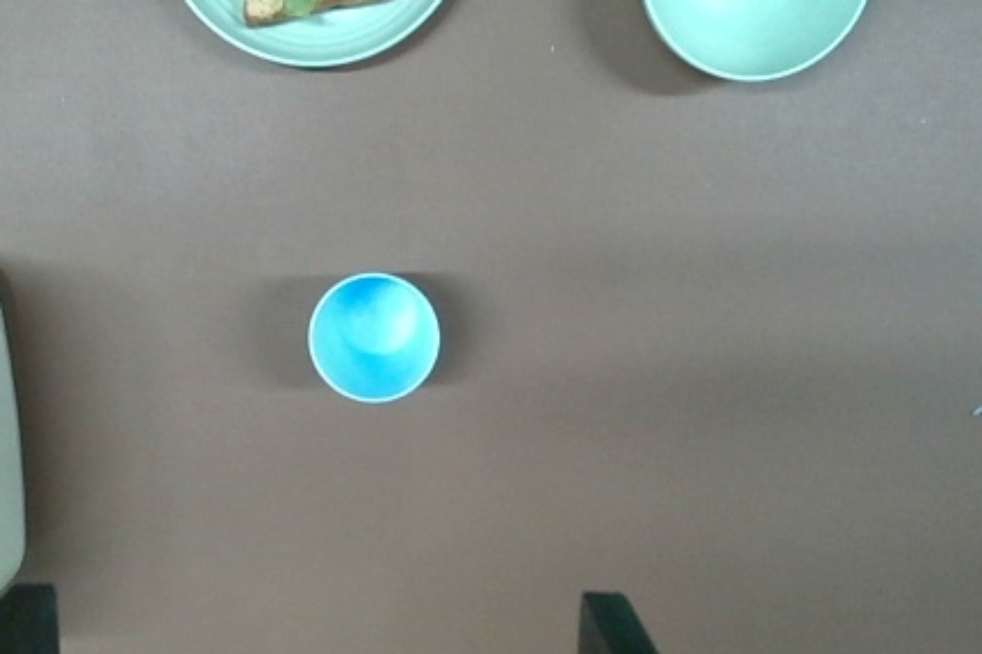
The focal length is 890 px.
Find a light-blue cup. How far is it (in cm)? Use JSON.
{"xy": [372, 329], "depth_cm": 59.5}
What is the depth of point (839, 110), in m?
0.572
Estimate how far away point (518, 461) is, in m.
0.616
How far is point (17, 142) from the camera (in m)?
0.592
